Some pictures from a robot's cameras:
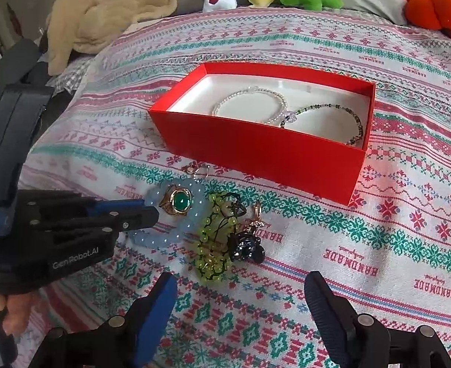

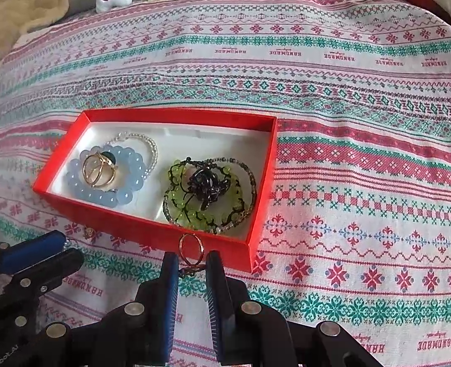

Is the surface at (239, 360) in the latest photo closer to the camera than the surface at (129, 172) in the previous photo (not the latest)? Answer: Yes.
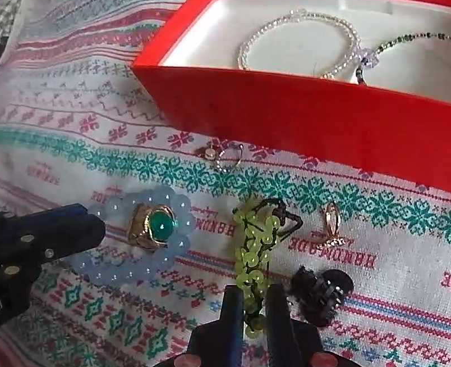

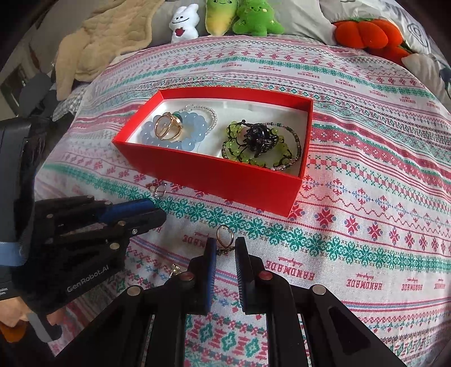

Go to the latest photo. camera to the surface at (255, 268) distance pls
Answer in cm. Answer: 8.5 centimetres.
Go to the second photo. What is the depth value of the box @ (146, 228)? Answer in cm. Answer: 14.8 centimetres.
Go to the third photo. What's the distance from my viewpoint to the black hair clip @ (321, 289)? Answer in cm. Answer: 13.0 centimetres.
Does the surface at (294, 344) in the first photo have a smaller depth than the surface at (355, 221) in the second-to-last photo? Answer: Yes.
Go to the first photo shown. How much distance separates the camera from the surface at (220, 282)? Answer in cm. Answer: 14.2 centimetres.
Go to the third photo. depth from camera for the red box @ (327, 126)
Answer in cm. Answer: 14.5 centimetres.
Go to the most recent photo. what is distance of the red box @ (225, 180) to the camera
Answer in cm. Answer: 12.5 centimetres.
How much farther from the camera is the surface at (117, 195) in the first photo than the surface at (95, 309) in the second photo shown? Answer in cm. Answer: 5.9 centimetres.
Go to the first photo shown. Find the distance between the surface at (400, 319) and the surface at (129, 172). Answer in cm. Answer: 27.6 centimetres.
